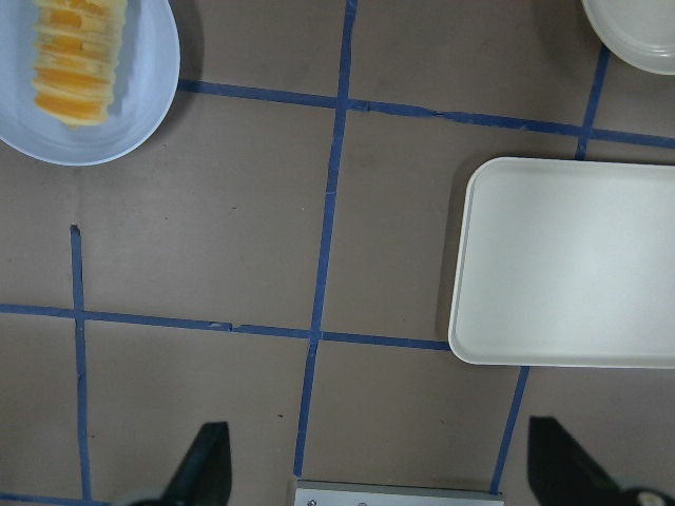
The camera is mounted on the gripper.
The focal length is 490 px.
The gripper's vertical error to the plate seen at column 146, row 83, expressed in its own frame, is 17.9 centimeters up.
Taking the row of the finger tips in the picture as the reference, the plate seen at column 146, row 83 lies above it.
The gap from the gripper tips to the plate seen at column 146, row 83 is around 40.4 centimeters.
